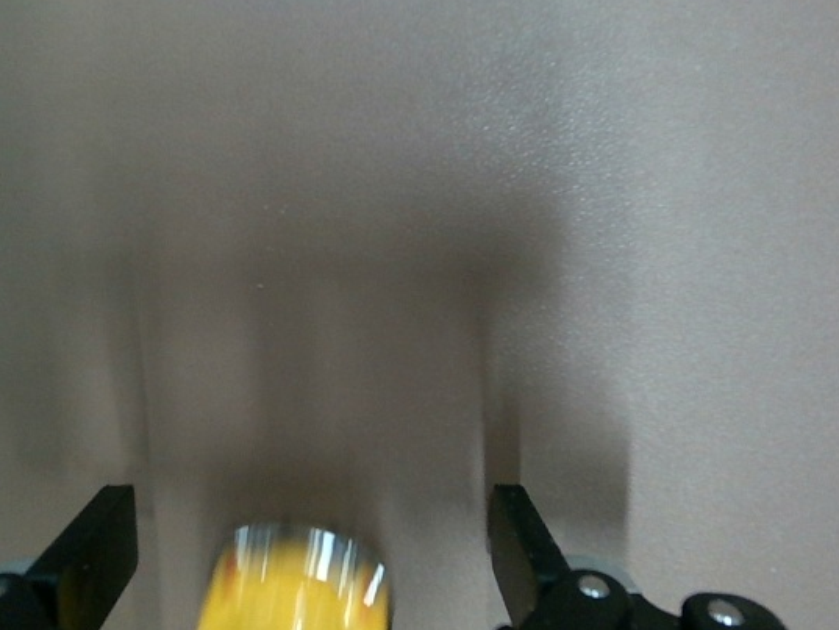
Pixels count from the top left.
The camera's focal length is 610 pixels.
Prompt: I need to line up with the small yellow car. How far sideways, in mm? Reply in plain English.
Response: 6 millimetres to the left, approximately.

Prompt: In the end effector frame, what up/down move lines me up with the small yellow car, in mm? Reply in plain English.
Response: Roughly 9 millimetres down.

